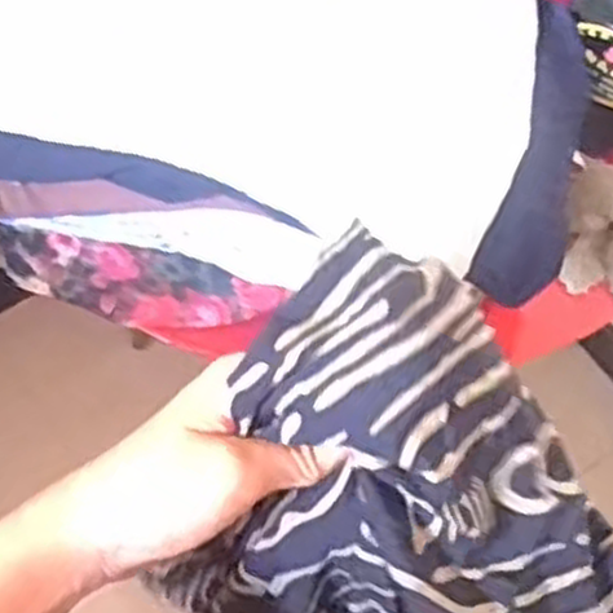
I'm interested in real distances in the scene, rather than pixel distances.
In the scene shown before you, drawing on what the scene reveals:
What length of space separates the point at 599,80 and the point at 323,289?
21.54 inches

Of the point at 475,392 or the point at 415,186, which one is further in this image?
the point at 415,186

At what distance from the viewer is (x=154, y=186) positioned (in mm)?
724

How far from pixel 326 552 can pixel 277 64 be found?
52.2cm

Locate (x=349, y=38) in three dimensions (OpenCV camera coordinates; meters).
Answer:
(0.036, -0.224, 0.819)

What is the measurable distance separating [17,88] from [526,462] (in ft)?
1.864

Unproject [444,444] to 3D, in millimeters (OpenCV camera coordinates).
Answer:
(49, 49, 358)

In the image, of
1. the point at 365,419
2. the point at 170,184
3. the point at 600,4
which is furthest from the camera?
the point at 600,4

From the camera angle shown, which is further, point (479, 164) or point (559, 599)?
point (479, 164)

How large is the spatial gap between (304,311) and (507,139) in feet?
1.409

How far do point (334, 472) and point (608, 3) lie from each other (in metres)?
0.594

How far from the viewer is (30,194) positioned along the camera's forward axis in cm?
75.9

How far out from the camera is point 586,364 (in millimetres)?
1439

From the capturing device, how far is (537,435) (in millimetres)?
389

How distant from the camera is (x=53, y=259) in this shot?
85.2cm

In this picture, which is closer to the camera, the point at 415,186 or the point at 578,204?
the point at 415,186

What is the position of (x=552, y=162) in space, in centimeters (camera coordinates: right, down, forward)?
(19.0, -11.2, 76.9)

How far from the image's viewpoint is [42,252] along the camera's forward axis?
85.4 centimetres

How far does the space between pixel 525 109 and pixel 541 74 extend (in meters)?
0.041

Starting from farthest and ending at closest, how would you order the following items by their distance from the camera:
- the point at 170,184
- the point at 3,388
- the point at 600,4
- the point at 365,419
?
the point at 3,388
the point at 600,4
the point at 170,184
the point at 365,419

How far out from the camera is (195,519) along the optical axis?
0.366 meters

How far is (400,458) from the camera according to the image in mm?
353

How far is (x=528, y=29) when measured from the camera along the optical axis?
2.647 ft
